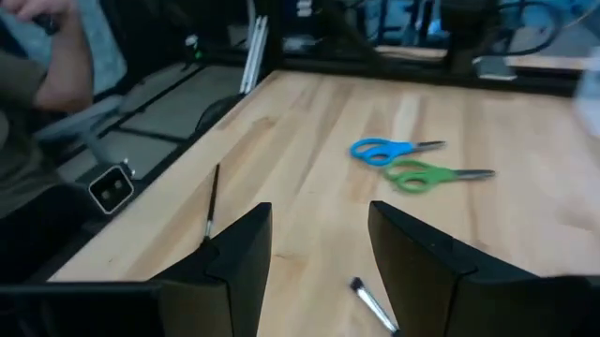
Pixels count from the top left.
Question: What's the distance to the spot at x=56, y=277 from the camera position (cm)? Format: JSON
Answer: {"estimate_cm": 29.2}

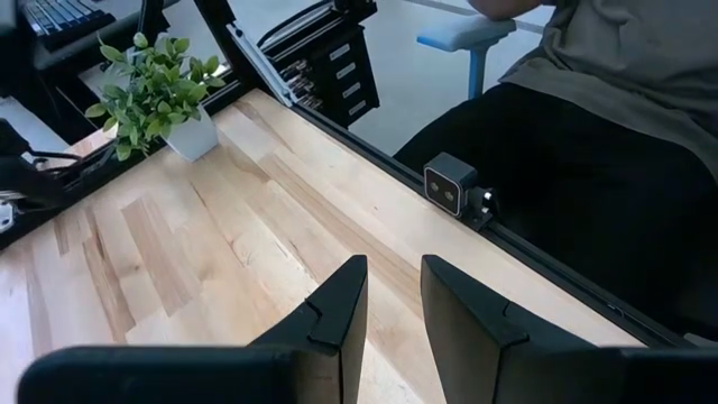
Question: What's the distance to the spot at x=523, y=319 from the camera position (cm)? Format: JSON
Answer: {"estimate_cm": 6.7}

